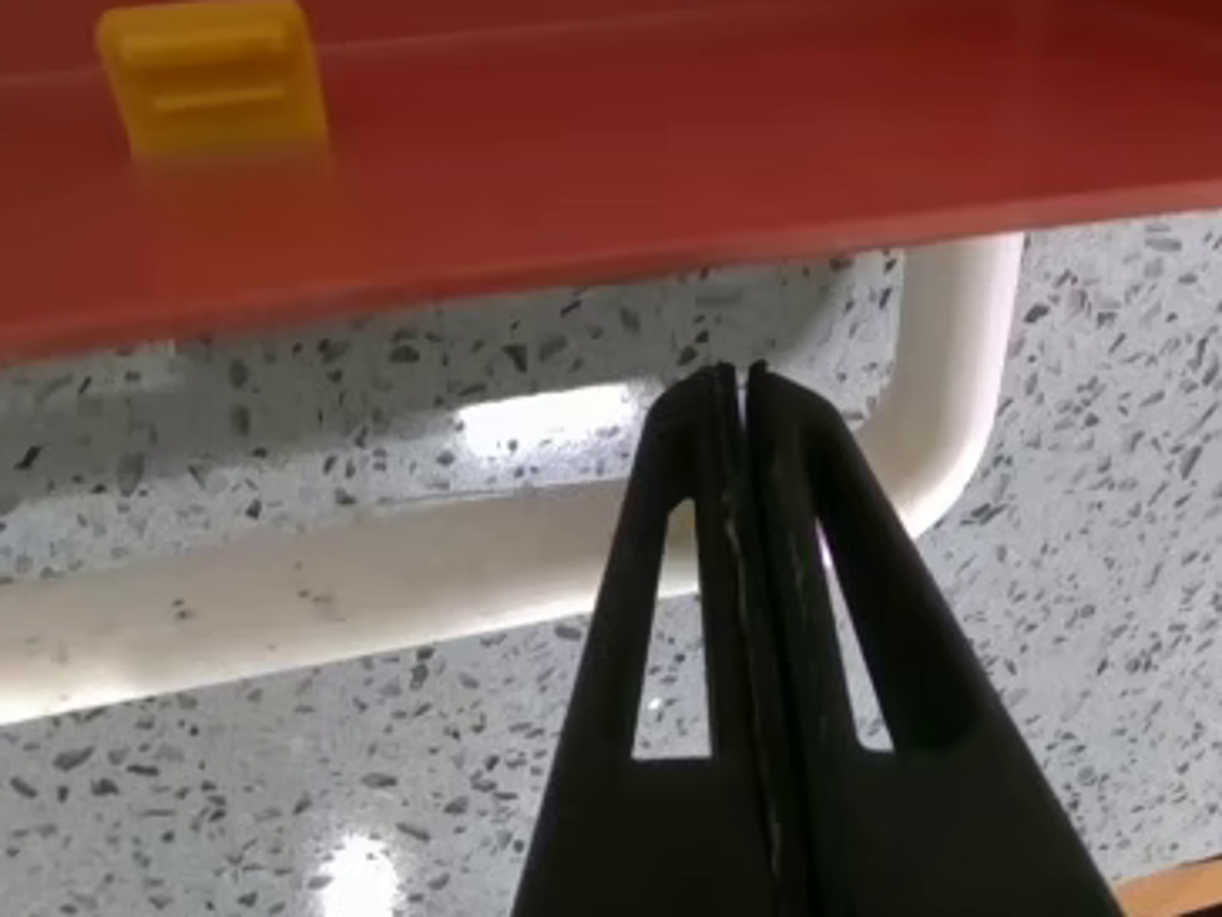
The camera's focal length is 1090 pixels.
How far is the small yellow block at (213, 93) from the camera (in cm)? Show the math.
True size: about 1.3 cm
Edge pixels: (204, 3), (220, 163)
Size in pixels = sqrt((220 - 204)^2 + (163 - 3)^2) = 161 px
Distance from the camera = focal length * true size / size in pixels = 1090 * 1.3 / 161 = 8.8 cm
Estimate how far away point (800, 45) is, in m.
0.12
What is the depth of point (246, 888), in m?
0.17
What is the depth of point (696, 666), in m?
0.17
